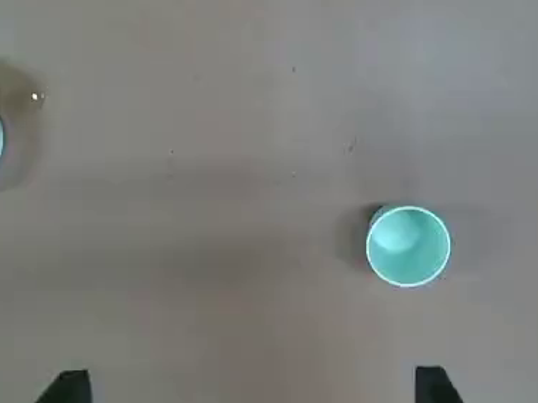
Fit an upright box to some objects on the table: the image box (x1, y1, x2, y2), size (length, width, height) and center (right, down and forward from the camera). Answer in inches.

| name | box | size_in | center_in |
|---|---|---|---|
| turquoise cup | [366, 206, 451, 288] | [3.0, 2.9, 2.4] | [5.5, 1.7, 22.2] |

